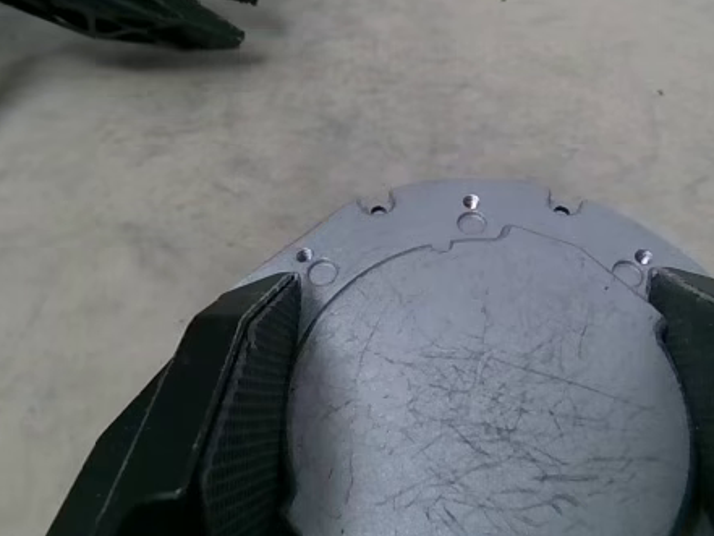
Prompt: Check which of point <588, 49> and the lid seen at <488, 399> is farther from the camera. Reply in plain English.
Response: Point <588, 49>, it's more distant.

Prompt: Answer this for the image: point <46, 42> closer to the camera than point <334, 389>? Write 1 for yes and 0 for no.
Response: 0

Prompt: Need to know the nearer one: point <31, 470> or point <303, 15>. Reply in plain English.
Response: Pretty sure it's point <31, 470>.

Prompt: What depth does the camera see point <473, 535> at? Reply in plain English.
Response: The camera is 8.1 centimetres from point <473, 535>.

